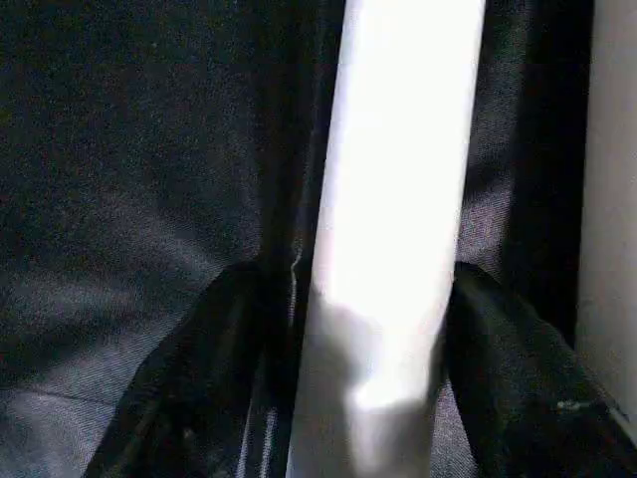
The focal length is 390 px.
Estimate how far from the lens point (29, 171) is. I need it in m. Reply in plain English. About 0.12 m.
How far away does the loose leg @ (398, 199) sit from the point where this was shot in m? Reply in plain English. Its depth is about 0.08 m.
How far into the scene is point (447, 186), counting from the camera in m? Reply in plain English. Somewhere near 0.09 m.
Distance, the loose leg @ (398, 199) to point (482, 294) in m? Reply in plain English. Looks like 0.03 m.
